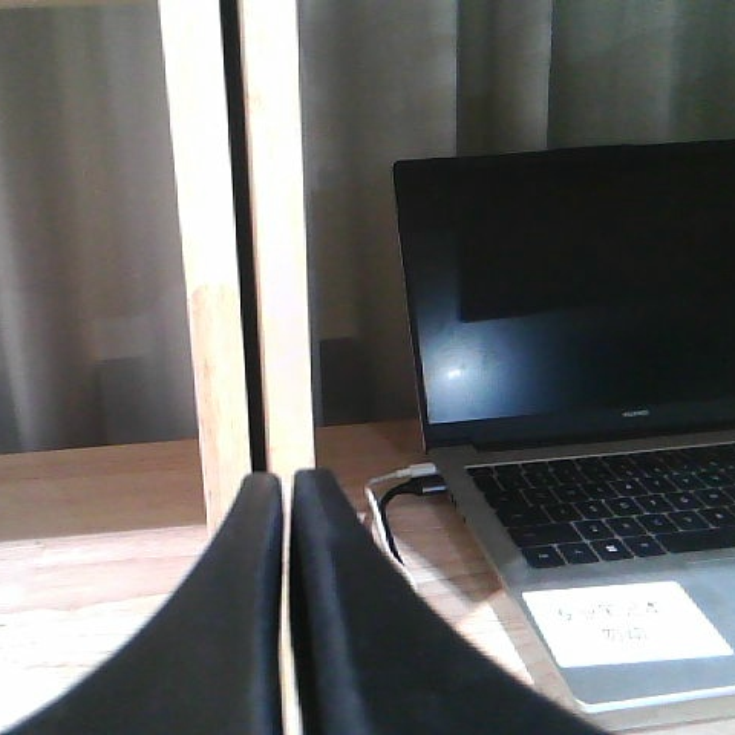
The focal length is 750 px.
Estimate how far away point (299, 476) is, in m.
0.116
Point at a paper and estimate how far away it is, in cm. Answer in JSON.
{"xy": [617, 623], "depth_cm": 35.7}
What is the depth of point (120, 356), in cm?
66.0
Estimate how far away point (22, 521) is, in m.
0.474
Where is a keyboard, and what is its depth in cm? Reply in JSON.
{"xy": [723, 496], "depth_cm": 44.7}
